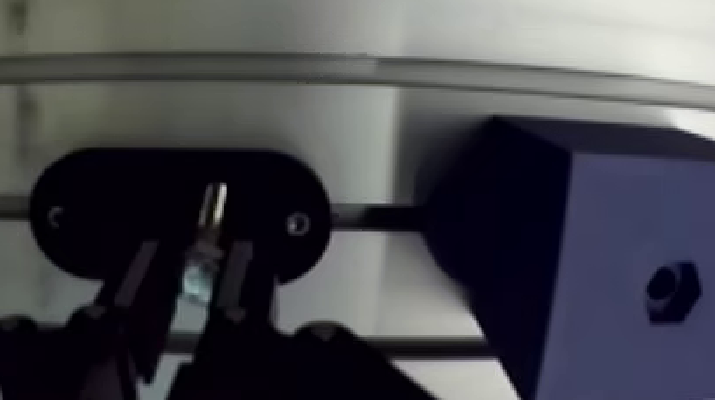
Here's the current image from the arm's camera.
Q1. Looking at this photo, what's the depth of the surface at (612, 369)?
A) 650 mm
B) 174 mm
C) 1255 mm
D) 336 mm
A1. B

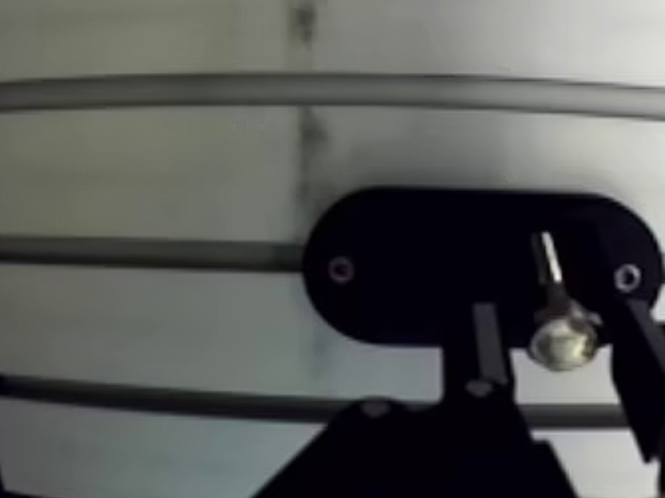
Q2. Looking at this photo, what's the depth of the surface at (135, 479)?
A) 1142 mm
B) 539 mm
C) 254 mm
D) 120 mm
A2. C

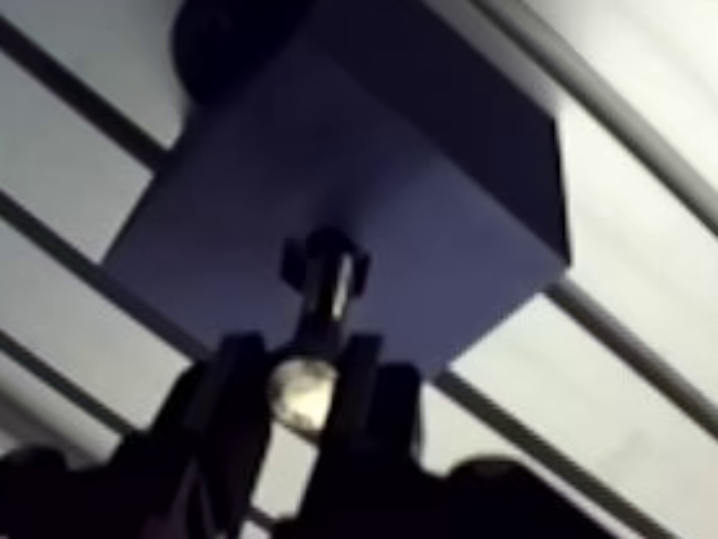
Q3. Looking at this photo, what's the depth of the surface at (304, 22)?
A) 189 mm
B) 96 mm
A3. A

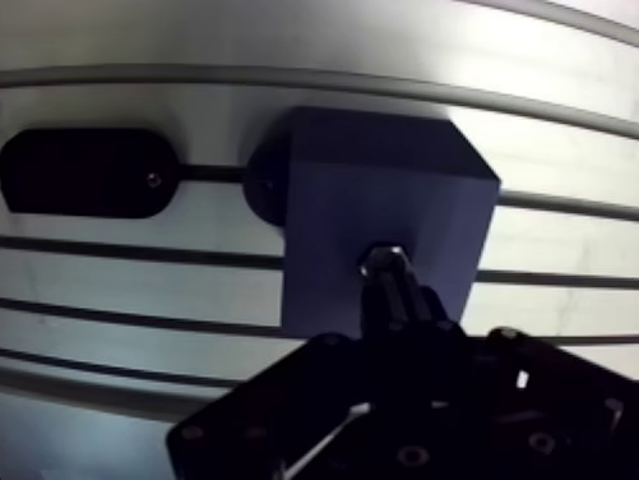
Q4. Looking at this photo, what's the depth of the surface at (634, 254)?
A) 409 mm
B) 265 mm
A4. B

